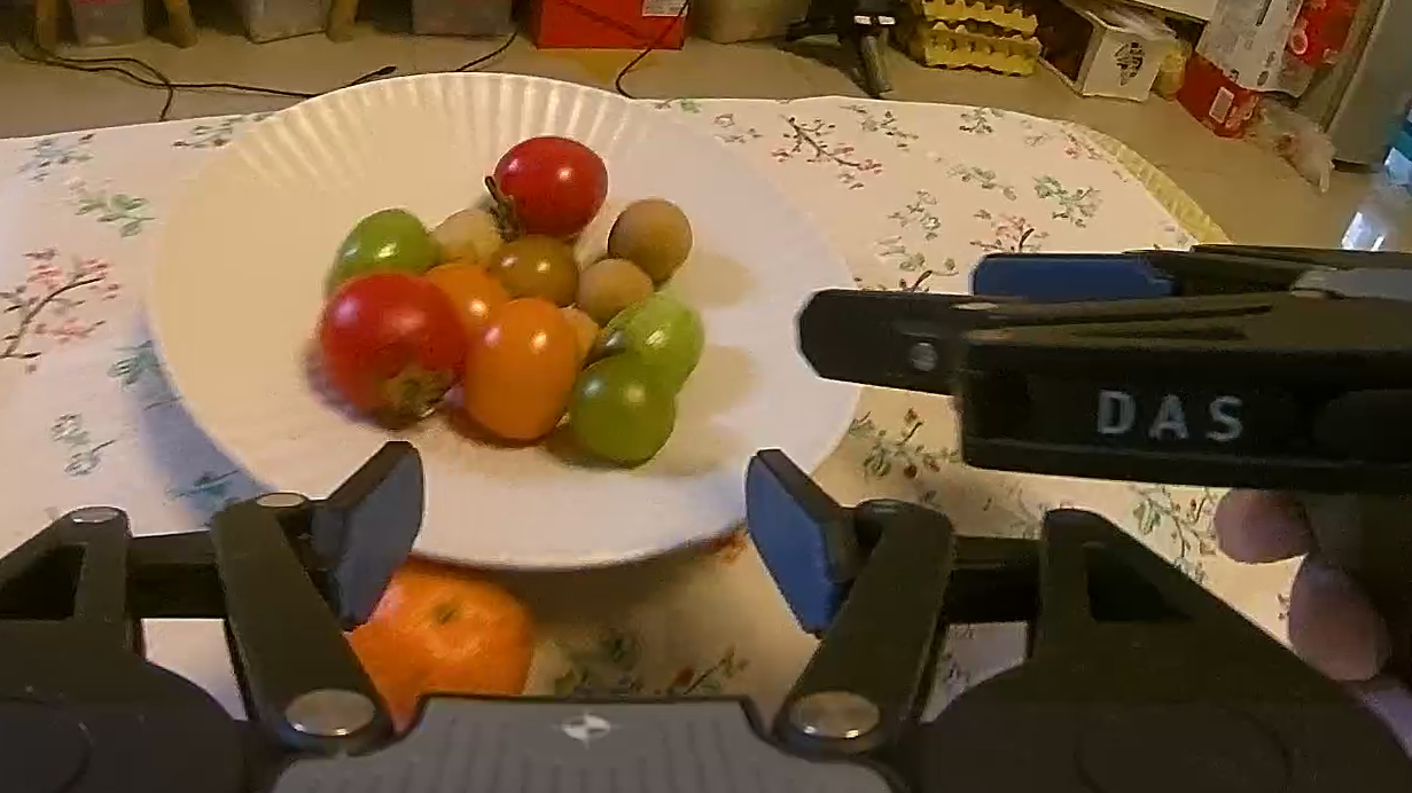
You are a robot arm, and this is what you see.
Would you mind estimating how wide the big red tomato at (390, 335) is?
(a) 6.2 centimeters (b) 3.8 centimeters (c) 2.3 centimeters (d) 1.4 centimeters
b
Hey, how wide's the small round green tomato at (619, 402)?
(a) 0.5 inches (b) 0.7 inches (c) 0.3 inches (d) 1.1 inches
d
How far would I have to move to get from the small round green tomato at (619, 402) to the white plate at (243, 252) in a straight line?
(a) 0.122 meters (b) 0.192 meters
a
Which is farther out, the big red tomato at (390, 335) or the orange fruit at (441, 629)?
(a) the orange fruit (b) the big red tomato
b
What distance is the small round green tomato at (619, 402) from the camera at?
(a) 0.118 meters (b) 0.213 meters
b
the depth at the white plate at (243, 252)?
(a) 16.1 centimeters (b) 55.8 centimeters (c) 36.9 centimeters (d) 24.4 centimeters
d
